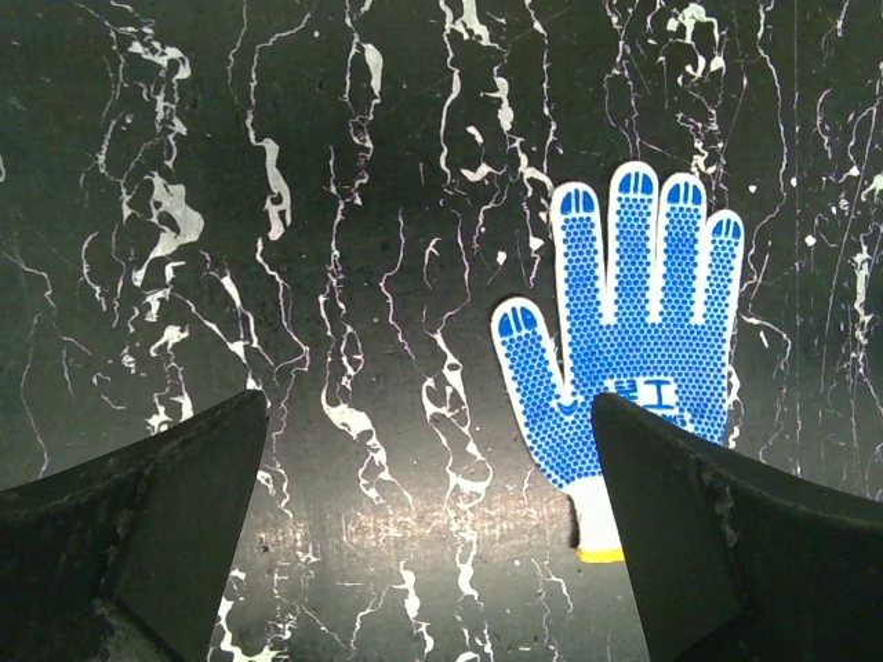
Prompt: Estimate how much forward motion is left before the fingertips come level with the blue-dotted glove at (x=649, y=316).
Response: around 12.6 centimetres

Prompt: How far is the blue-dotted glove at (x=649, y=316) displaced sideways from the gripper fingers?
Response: 12.4 centimetres right

